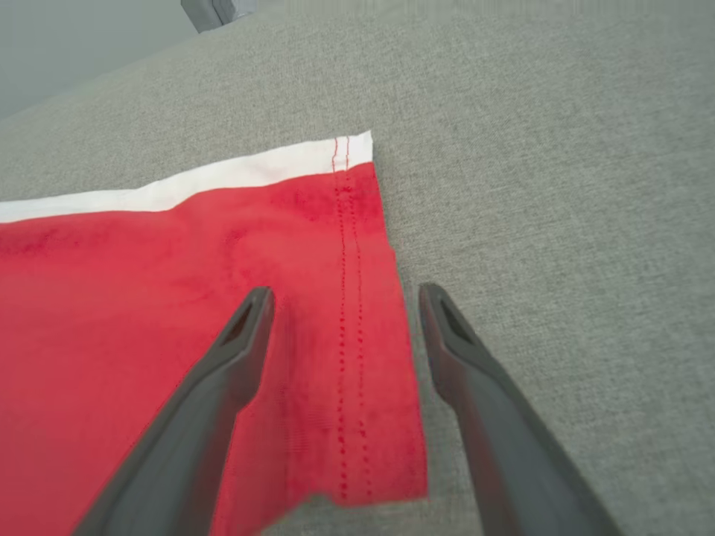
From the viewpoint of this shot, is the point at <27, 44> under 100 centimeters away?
yep
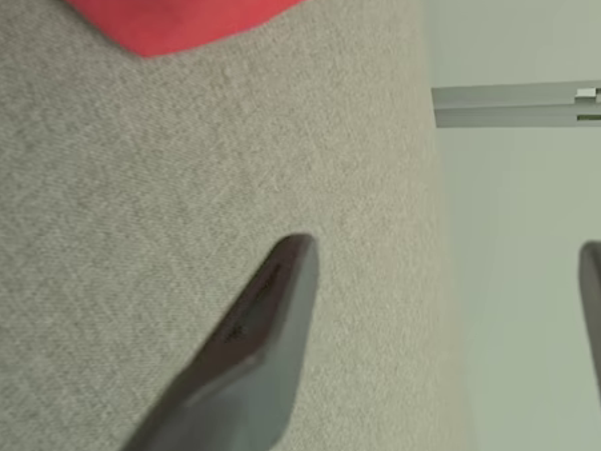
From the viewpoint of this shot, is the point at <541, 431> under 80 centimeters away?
nope
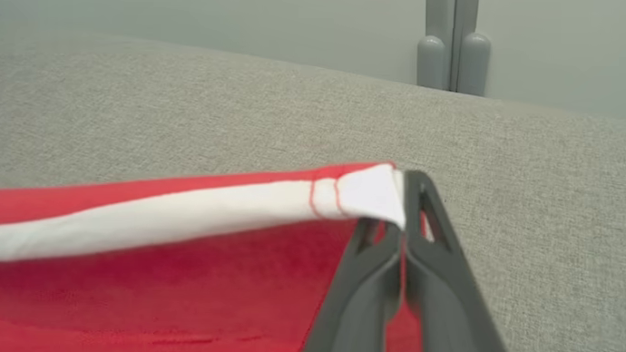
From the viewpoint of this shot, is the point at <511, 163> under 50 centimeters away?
yep
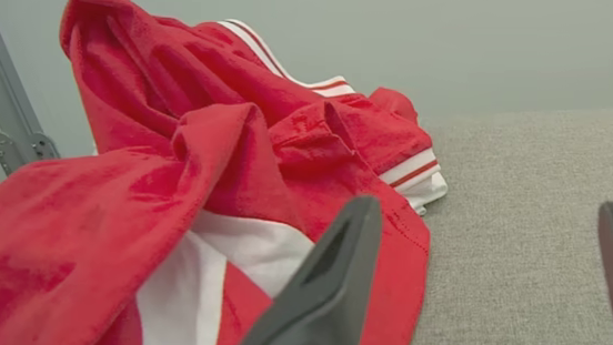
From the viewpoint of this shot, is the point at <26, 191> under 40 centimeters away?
yep
